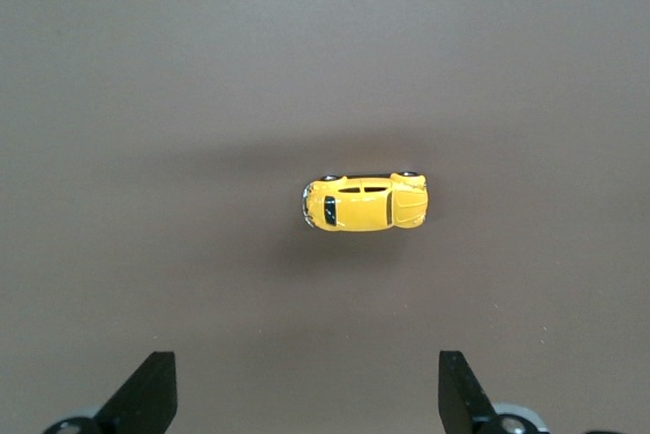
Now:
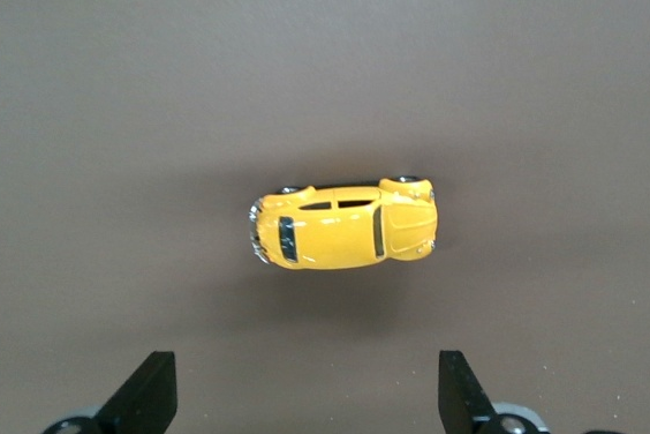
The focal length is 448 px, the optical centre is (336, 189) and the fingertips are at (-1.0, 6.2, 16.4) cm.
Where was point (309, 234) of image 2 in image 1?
[344, 208]
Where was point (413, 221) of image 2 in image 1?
[411, 202]
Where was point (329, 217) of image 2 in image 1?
[357, 198]
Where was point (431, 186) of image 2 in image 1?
[425, 179]
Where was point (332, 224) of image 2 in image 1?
[359, 202]
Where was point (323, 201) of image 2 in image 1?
[353, 187]
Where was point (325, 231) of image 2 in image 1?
[355, 206]
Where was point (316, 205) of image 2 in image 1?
[349, 189]
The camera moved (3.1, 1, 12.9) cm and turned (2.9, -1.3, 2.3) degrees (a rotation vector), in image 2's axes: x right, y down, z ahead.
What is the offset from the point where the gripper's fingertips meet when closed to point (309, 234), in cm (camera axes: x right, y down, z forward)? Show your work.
Match in image 1: (344, 208)
Lens distortion: small
Corrected for the turn = (344, 208) rotated by (-2.9, 1.3, -2.3) degrees = (355, 230)
Shift in x = 355 - 309 = 46 px
Pixels from centre = 355 - 336 = 19 px
Depth = (focal length · move right - pixels from centre · move ahead) / shift = (448 · 3.1 - 19 · 12.9) / 46 = (1388.8 - 245.1) / 46 = 1143.7 / 46 = 24.9 cm
Right of the camera = (x - centre x) · depth / focal length = (309 - 336) · 24.9 / 448 = -1.5 cm
Down from the camera = (y - centre y) · depth / focal length = (234 - 189) · 24.9 / 448 = 2.5 cm
From the fingertips = (right, down, depth) - fingertips = (-1.5, 2.5, 24.9) - (-1.0, 6.2, 16.4) = (-0.5, -3.7, 8.5) cm
If I closed now, would that point be between the fingertips? no
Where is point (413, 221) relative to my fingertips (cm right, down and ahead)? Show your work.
Match in image 1: (411, 202)
Lens distortion: small, but the point shifts too little to triangulate reliably
Depth by eye ≈ 24.9 cm
Right of the camera = (x - centre x) · depth / focal length = (413 - 336) · 24.9 / 448 = 4.3 cm
Down from the camera = (y - centre y) · depth / focal length = (221 - 189) · 24.9 / 448 = 1.8 cm
From the fingertips = (right, down, depth) - fingertips = (4.3, 1.8, 24.9) - (-1.0, 6.2, 16.4) = (5.3, -4.4, 8.5) cm
If I closed now, would that point be between the fingertips? no
